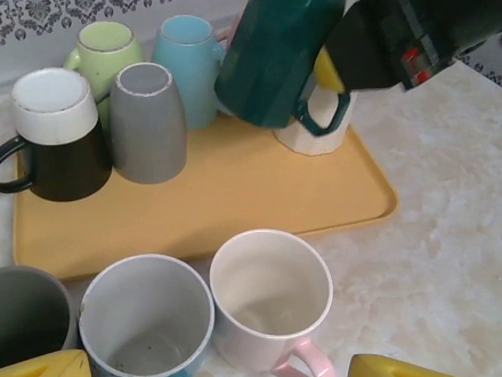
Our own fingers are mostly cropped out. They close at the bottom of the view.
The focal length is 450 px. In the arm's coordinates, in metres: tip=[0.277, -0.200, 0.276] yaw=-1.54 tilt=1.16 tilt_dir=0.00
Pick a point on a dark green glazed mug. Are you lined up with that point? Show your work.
Dark green glazed mug: pixel (275, 41)
Going straight down, the gripper lands: below the picture
Error right in the picture ≈ 0.047 m
Error up in the picture ≈ 0.276 m
Picture right, in the arm's axes = (cos(yaw), sin(yaw)) = (cos(-1.54), sin(-1.54)) = (0.031, -1.000)
Picture up, in the arm's axes = (-sin(yaw), cos(yaw)) = (1.000, 0.031)
Move = error right × picture right + error up × picture up = 0.047 × (0.031, -1.000) + 0.276 × (1.000, 0.031) = (0.277, -0.038) m
Target = tip + move = (0.277, -0.200) + (0.277, -0.038) = (0.554, -0.238) m
Distance to move = √(0.277² + (-0.038)²) = 0.280 m
Lined up (within 0.02 m)? 0.280 ≥ 0.02, so no
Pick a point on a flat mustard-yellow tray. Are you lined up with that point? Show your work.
Flat mustard-yellow tray: pixel (235, 191)
Going straight down, the gripper lands: below the picture
Error right in the picture ≈ 0.039 m
Error up in the picture ≈ 0.287 m
Picture right, in the arm's axes = (cos(yaw), sin(yaw)) = (cos(-1.54), sin(-1.54)) = (0.031, -1.000)
Picture up, in the arm's axes = (-sin(yaw), cos(yaw)) = (1.000, 0.031)
Move = error right × picture right + error up × picture up = 0.039 × (0.031, -1.000) + 0.287 × (1.000, 0.031) = (0.288, -0.030) m
Target = tip + move = (0.277, -0.200) + (0.288, -0.030) = (0.565, -0.230) m
Distance to move = √(0.288² + (-0.030)²) = 0.290 m
Lined up (within 0.02 m)? 0.290 ≥ 0.02, so no
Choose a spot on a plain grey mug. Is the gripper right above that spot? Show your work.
Plain grey mug: pixel (148, 121)
Going straight down, the gripper lands: below the picture
Error right in the picture ≈ -0.051 m
Error up in the picture ≈ 0.295 m
Picture right, in the arm's axes = (cos(yaw), sin(yaw)) = (cos(-1.54), sin(-1.54)) = (0.031, -1.000)
Picture up, in the arm's axes = (-sin(yaw), cos(yaw)) = (1.000, 0.031)
Move = error right × picture right + error up × picture up = -0.051 × (0.031, -1.000) + 0.295 × (1.000, 0.031) = (0.293, 0.060) m
Target = tip + move = (0.277, -0.200) + (0.293, 0.060) = (0.570, -0.140) m
Distance to move = √(0.293² + 0.060²) = 0.299 m
Lined up (within 0.02 m)? 0.299 ≥ 0.02, so no
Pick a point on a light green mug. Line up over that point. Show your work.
Light green mug: pixel (107, 53)
Going straight down, the gripper lands: below the picture
Error right in the picture ≈ -0.097 m
Error up in the picture ≈ 0.361 m
Picture right, in the arm's axes = (cos(yaw), sin(yaw)) = (cos(-1.54), sin(-1.54)) = (0.031, -1.000)
Picture up, in the arm's axes = (-sin(yaw), cos(yaw)) = (1.000, 0.031)
Move = error right × picture right + error up × picture up = -0.097 × (0.031, -1.000) + 0.361 × (1.000, 0.031) = (0.358, 0.108) m
Target = tip + move = (0.277, -0.200) + (0.358, 0.108) = (0.635, -0.092) m
Distance to move = √(0.358² + 0.108²) = 0.374 m
Lined up to begin with (within 0.02 m)? 0.374 ≥ 0.02, so no
